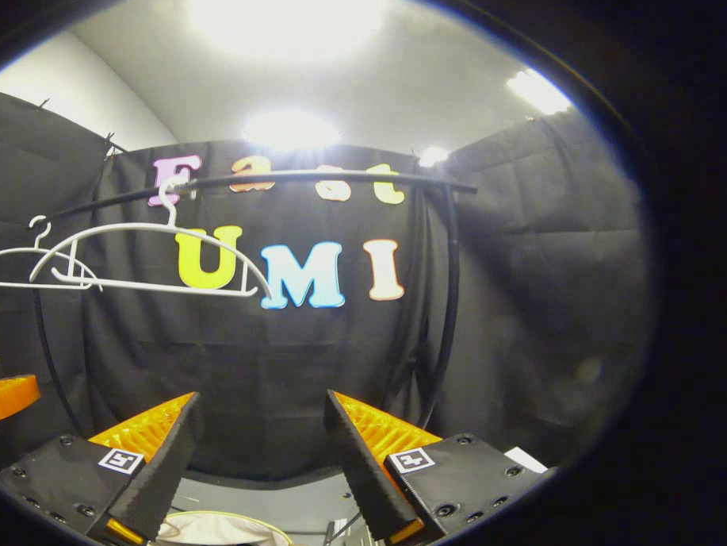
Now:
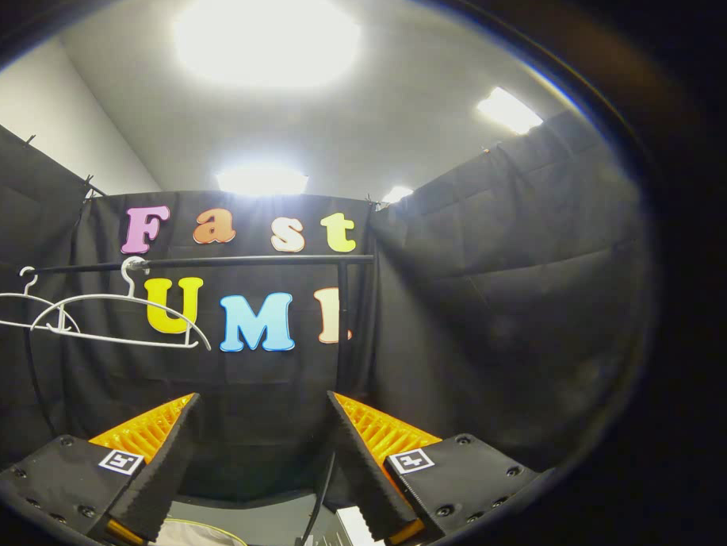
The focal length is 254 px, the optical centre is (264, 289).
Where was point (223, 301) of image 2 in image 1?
[264, 251]
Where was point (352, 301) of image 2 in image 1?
[403, 256]
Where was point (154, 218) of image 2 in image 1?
[184, 168]
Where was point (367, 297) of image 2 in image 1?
[418, 251]
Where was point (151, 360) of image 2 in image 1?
[183, 322]
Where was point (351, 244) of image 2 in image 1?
[399, 195]
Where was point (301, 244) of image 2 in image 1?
[347, 192]
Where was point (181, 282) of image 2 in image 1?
[217, 231]
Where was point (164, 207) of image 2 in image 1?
[195, 156]
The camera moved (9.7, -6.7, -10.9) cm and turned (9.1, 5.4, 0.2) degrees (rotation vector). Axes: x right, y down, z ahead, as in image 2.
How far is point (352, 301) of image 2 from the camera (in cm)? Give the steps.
Match in image 1: (403, 256)
Lens distortion: too large to triangulate
Depth by eye ≈ 118.9 cm
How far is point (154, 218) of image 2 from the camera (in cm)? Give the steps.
Match in image 1: (184, 168)
Lens distortion: too large to triangulate
Depth by eye ≈ 131.1 cm
